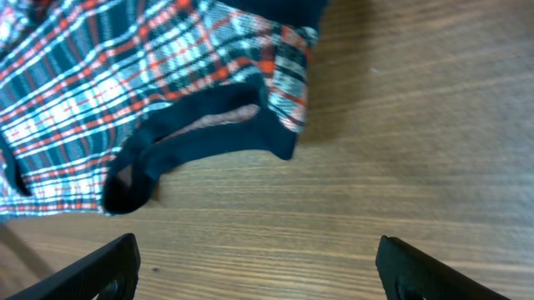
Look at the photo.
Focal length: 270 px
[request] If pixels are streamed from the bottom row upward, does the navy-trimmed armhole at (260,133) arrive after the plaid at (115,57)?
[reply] no
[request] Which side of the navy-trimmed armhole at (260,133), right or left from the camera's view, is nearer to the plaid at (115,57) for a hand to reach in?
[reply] left
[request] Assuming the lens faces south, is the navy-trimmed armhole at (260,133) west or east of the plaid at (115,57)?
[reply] west
